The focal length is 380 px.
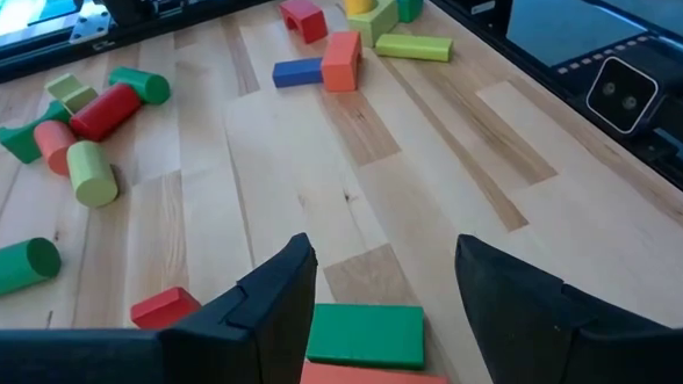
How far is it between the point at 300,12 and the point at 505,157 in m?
0.29

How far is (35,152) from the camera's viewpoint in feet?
1.21

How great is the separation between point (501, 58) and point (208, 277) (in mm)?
322

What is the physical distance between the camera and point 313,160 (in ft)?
1.01

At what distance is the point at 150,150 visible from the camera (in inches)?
13.88

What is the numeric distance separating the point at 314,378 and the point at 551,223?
170mm

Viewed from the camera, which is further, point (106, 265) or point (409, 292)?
point (106, 265)

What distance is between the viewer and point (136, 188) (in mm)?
322

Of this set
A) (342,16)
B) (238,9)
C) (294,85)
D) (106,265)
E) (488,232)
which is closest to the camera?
(488,232)

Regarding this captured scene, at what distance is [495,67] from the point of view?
13.67 inches

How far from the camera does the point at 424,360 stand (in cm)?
18.5

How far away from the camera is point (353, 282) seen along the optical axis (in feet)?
0.76

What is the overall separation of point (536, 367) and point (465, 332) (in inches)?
5.67

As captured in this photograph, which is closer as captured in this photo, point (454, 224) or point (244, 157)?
point (454, 224)

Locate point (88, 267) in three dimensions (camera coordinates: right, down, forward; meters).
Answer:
(-0.183, 0.055, 0.275)

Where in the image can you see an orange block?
[371,381]

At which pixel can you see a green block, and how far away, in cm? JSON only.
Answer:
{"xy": [366, 333], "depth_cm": 19.6}

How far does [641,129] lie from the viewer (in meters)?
0.25

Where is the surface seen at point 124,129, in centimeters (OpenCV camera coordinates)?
(-21.8, -6.3, 38.2)
